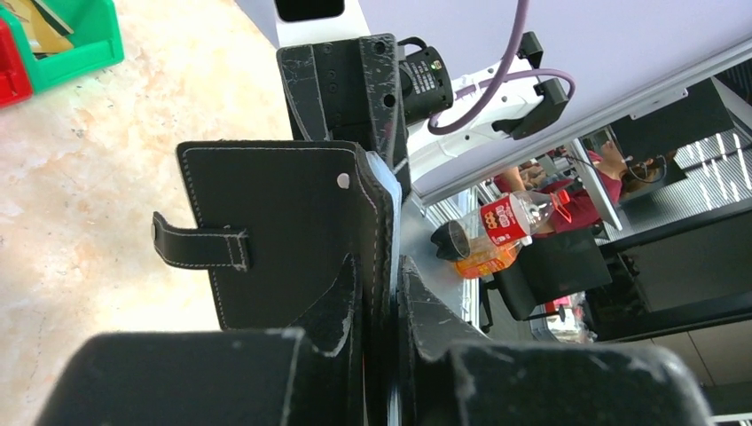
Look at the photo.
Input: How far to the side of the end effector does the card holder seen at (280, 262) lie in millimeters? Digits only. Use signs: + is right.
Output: -43
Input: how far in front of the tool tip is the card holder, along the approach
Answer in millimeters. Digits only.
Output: 7
